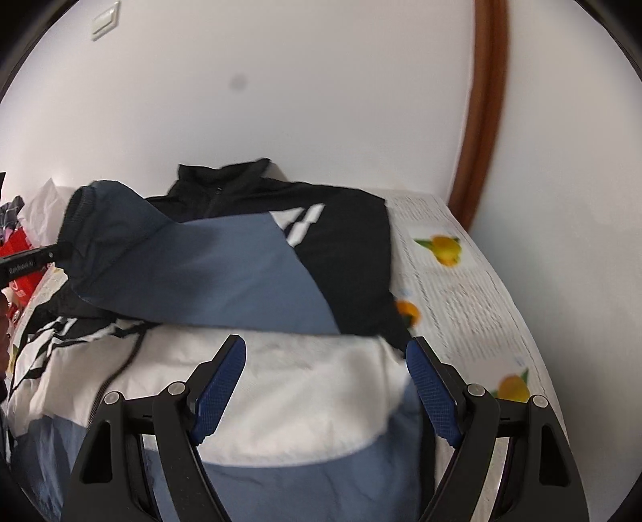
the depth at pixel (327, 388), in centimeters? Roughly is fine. 17 cm
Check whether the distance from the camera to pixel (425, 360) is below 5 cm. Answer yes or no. no
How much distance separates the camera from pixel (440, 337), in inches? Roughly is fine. 10 in
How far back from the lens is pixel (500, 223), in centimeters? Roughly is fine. 43 cm
